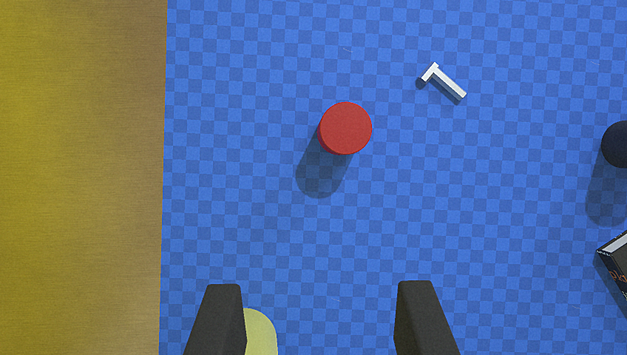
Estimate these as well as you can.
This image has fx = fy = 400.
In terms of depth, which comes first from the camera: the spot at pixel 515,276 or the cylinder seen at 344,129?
the cylinder seen at 344,129
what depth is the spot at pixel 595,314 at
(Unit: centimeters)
31.4 cm
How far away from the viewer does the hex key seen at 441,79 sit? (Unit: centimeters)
29.4 cm
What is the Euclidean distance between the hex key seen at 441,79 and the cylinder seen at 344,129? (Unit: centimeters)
9.3 cm
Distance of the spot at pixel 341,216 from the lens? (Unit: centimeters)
30.4 cm
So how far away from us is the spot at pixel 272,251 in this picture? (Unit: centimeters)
30.3 cm
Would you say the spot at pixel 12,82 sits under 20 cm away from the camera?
no
